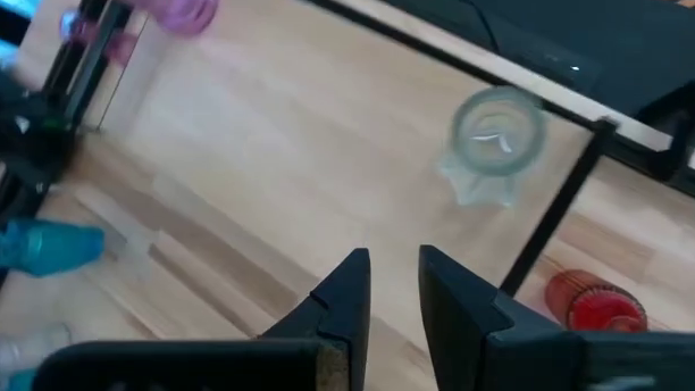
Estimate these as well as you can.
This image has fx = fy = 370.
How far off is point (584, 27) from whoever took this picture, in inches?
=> roughly 37 inches
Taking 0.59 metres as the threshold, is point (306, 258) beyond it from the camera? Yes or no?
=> no
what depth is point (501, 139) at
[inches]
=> roughly 10 inches
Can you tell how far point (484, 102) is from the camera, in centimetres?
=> roughly 27 centimetres
